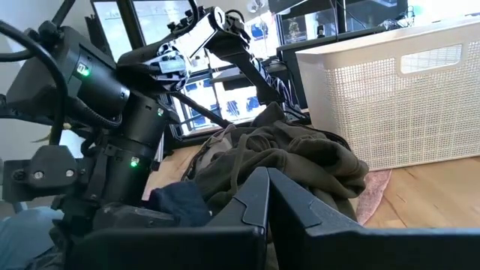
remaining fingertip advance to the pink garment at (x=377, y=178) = 26.2 cm.
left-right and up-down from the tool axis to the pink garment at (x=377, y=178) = 21.7 cm right / 15.6 cm down.
